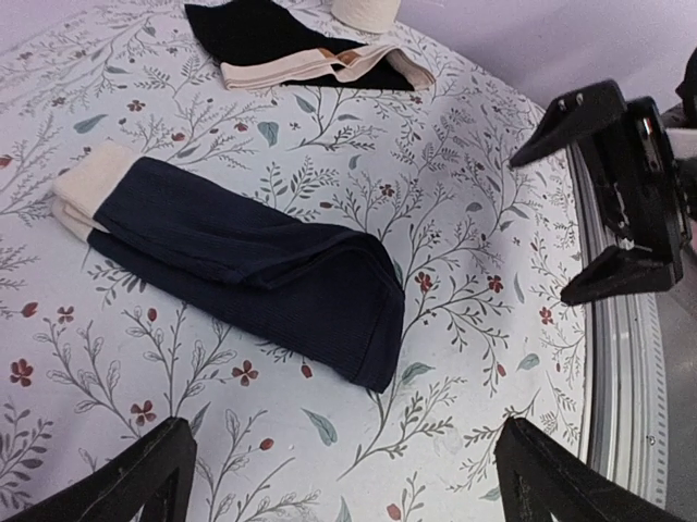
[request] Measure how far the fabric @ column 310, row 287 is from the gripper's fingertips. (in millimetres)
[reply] 142mm
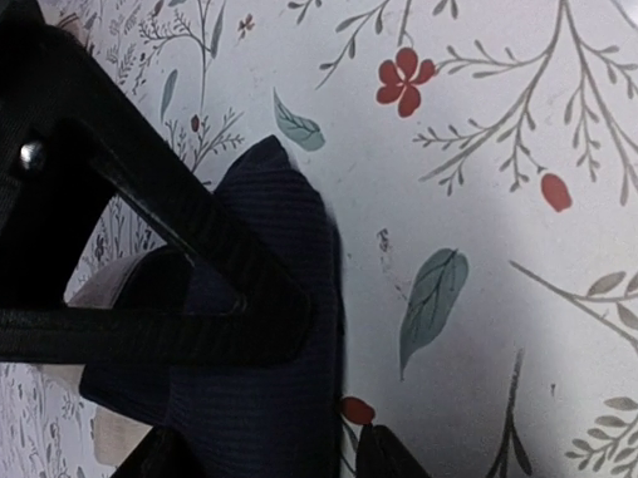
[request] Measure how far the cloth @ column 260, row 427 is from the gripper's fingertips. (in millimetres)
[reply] 17mm
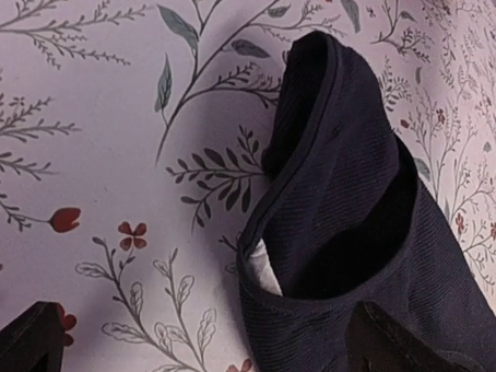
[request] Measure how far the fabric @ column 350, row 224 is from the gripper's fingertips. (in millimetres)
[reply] 95mm
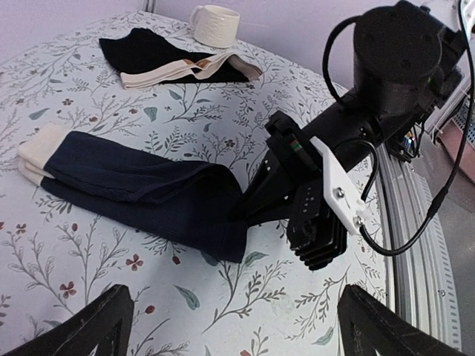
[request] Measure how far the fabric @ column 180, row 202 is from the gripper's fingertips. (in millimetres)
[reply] 153mm
